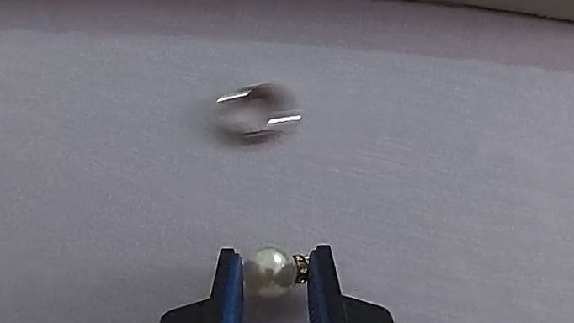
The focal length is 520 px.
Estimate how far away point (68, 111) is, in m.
0.176
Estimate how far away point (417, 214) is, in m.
0.142
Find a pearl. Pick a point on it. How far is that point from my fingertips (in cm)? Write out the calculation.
Where the fingertips would meet: pixel (280, 277), depth ≈ 12.9 cm
Pearl: pixel (269, 269), depth ≈ 12.4 cm
Forward = object depth - fingertip depth = 12.4 - 12.9 = -0.5 cm
Right of the fingertips ≈ -0.3 cm
Down from the fingertips ≈ -0.3 cm
Straight-line distance = √(forward² + right² + down²) = √((-0.5)² + (-0.3)² + (-0.3)²) = 0.7 cm
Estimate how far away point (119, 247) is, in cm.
14.2
